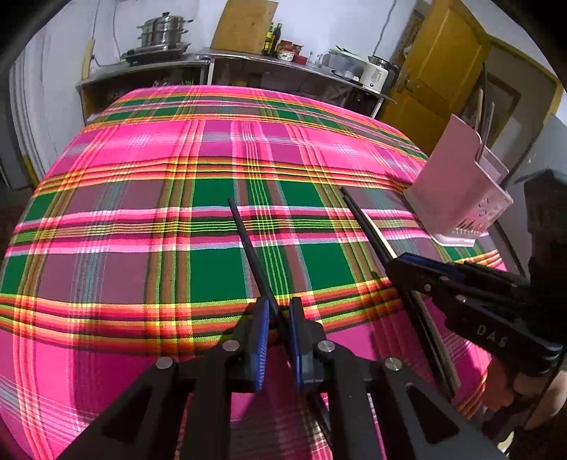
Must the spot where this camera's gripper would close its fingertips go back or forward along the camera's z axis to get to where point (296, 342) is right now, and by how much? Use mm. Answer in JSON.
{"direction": "back", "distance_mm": 47}

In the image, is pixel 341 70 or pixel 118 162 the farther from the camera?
pixel 341 70

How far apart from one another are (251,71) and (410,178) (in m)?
1.303

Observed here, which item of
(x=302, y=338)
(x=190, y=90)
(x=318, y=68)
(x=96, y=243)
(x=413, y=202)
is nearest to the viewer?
(x=302, y=338)

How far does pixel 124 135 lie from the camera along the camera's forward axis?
7.61 inches

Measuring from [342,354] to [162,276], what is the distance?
111 mm

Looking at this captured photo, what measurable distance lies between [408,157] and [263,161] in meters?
0.346

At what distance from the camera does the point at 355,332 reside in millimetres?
133

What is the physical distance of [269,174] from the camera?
205 millimetres

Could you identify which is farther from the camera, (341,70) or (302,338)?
(341,70)

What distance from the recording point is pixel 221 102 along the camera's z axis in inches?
11.98

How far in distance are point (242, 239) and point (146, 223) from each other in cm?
7.5

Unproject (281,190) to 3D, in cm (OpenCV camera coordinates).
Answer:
(0.0, -5.3, 19.5)

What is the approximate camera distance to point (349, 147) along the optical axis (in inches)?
11.60

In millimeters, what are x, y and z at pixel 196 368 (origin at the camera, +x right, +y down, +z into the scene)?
(-32, 46, 68)

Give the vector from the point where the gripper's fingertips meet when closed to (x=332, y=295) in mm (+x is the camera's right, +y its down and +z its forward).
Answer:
(36, -1, 15)

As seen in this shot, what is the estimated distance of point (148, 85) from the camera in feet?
2.470

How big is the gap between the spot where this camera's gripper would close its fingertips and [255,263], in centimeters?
3.2

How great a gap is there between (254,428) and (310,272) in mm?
109

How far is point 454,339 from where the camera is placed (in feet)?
0.473

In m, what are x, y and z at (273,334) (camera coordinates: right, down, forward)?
(-0.004, 0.051, 0.121)

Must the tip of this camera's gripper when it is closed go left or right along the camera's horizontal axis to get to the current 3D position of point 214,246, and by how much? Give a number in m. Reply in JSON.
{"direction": "left", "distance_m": 0.045}

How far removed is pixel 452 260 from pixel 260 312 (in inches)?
9.77

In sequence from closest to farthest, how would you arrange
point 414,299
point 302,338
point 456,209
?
point 302,338 < point 414,299 < point 456,209

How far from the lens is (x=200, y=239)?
144mm

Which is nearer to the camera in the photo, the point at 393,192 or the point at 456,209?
the point at 456,209

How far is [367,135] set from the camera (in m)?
0.370
